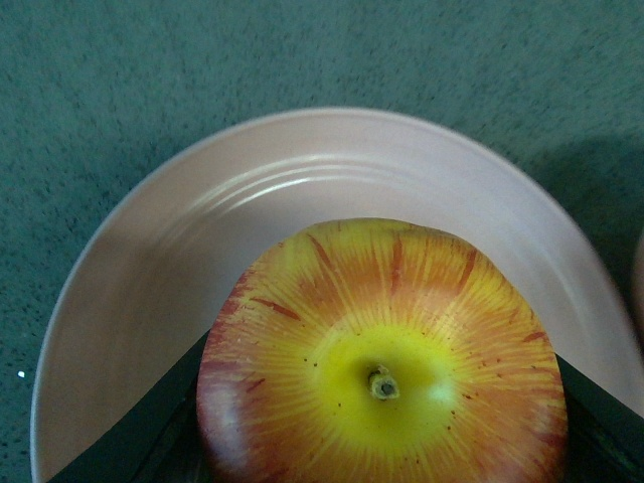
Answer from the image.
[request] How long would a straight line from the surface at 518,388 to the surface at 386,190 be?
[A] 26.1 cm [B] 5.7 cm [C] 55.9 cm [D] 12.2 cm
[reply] [D]
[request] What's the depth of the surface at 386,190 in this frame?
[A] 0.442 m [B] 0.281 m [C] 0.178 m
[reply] [C]
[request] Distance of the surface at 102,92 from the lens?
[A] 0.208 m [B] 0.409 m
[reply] [A]
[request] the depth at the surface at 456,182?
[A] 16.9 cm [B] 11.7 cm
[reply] [A]
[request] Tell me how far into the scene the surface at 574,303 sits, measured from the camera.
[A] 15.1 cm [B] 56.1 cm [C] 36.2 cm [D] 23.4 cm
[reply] [A]
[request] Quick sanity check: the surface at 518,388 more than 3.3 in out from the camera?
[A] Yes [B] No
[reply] [B]
